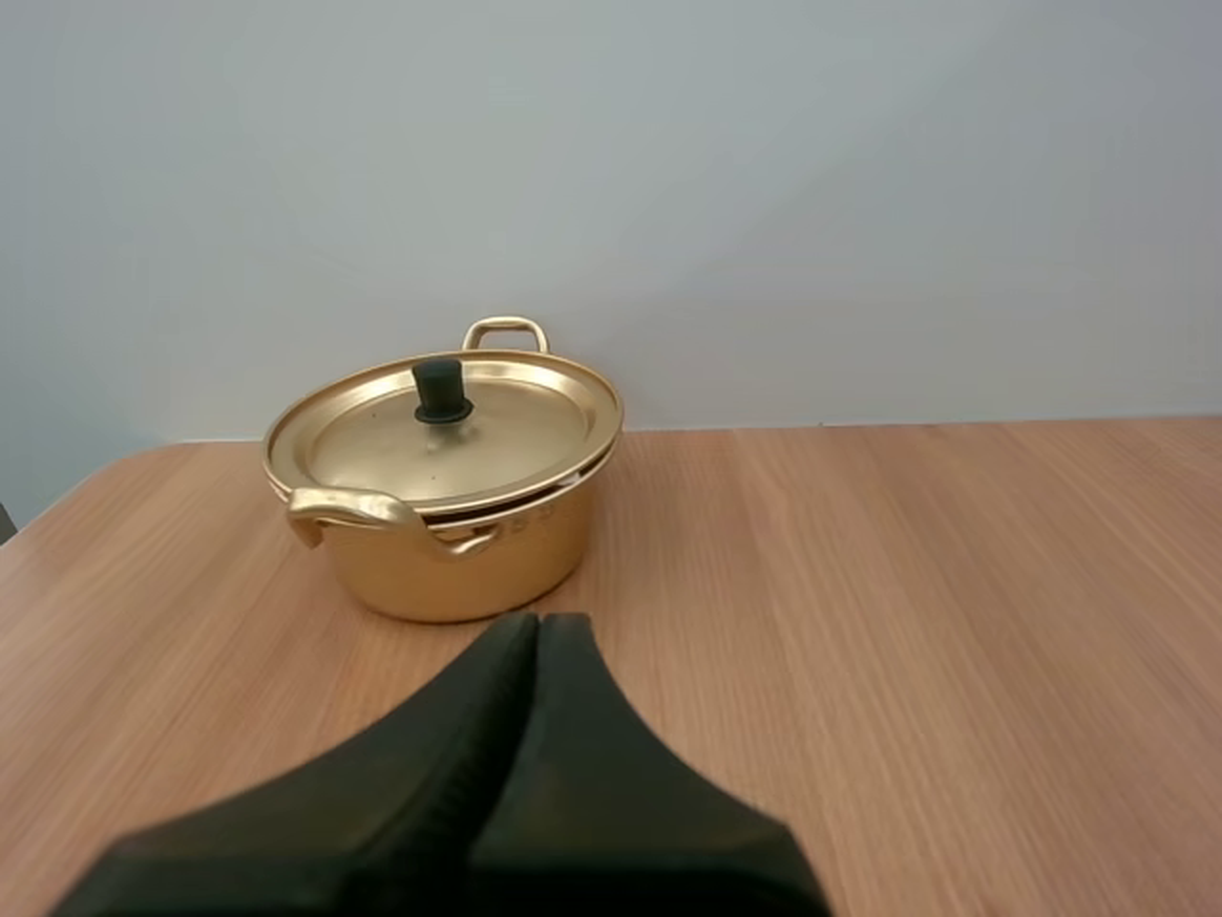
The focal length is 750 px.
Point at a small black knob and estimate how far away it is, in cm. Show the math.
Pixel: (442, 392)
Edges: (441, 357), (444, 424)
Size in pixels = sqrt((444 - 441)^2 + (424 - 357)^2) = 67 px
Actual size ≈ 3.1 cm
Depth = focal length * actual size / size in pixels = 750 * 3.1 / 67 = 34.7 cm
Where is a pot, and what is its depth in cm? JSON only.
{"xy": [449, 554], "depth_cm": 29.9}
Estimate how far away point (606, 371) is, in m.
0.49
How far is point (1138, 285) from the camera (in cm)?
45.6
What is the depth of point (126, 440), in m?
0.52
